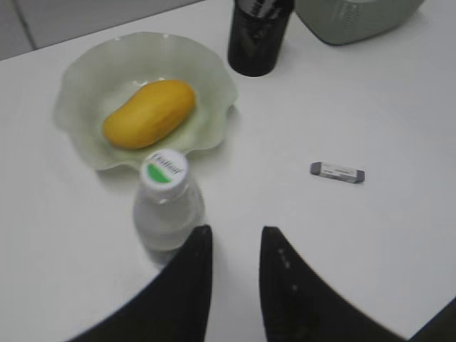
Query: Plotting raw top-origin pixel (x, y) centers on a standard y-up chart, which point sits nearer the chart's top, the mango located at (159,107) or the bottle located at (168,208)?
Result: the bottle
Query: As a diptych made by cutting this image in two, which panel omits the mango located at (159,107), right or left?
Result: right
